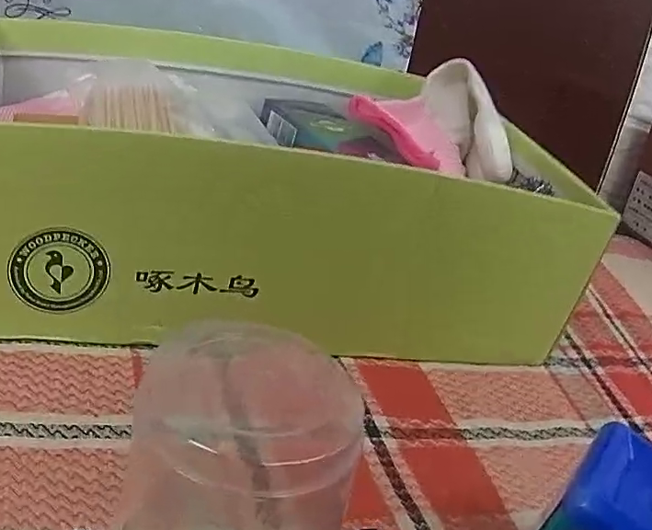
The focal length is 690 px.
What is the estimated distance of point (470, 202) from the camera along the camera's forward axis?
26.0 cm

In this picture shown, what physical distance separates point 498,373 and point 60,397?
7.81 inches

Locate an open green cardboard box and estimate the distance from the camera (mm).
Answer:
[263,252], 246 mm

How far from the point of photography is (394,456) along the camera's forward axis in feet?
0.785

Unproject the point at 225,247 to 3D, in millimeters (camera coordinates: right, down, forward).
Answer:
(-35, -7, 240)

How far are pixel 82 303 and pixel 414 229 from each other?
12.6cm

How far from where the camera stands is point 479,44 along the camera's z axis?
45.4cm

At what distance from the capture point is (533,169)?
0.342 m

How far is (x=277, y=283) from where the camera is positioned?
10.07 inches

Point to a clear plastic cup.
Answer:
(235, 510)

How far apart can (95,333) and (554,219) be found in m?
0.190

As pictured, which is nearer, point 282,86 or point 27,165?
point 27,165

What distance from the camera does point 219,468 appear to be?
0.121m

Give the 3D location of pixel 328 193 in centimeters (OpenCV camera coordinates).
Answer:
(0.1, -2.5, 24.1)

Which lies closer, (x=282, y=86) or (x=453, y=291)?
(x=453, y=291)

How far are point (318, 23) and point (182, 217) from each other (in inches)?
9.01

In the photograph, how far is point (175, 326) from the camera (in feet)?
0.829

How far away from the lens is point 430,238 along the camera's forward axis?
0.264 meters

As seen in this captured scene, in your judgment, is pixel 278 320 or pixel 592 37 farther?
pixel 592 37
